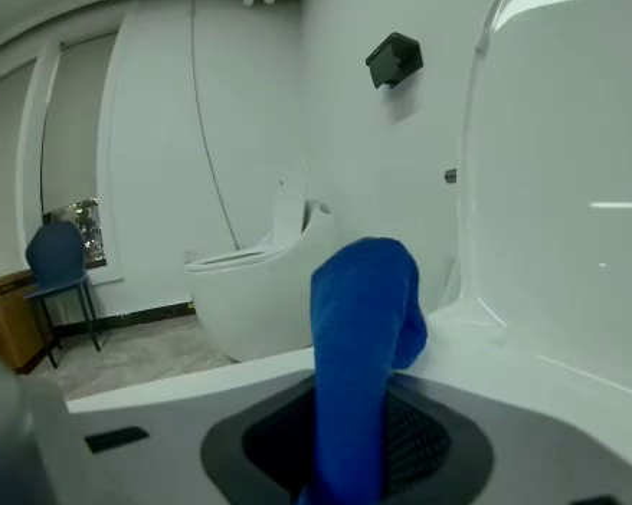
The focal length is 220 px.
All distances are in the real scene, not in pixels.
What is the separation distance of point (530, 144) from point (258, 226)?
1555mm

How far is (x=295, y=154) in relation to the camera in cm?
155.2

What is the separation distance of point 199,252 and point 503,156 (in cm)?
164.2

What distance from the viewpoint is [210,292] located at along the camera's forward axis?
741 millimetres

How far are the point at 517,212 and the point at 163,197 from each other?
1752 millimetres

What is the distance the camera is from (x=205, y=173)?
55.78 inches

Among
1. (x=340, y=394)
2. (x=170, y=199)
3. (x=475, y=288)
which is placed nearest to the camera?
(x=340, y=394)

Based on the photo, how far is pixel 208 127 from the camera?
1377 millimetres

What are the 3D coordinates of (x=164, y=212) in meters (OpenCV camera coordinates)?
(-1.036, -0.280, 1.368)

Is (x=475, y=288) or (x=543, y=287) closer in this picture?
(x=543, y=287)

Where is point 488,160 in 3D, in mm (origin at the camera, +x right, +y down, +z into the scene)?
(150, -86, 150)

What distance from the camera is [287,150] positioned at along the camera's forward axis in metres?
1.53

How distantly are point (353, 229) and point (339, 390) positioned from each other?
1.07 meters

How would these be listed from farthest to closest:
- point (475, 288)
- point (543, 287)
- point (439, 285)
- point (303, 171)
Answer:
1. point (303, 171)
2. point (439, 285)
3. point (475, 288)
4. point (543, 287)

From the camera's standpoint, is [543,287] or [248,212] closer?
[543,287]

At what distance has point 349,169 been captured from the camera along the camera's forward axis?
1059 millimetres

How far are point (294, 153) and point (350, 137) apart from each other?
0.66 m

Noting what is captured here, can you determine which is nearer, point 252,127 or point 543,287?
point 543,287

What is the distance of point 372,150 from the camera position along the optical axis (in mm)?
849

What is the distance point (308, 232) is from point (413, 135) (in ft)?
1.64

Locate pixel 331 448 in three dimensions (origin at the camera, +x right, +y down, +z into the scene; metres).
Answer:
(0.004, 0.079, 0.069)

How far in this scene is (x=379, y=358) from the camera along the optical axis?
77mm

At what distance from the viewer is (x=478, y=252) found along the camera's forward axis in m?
0.16
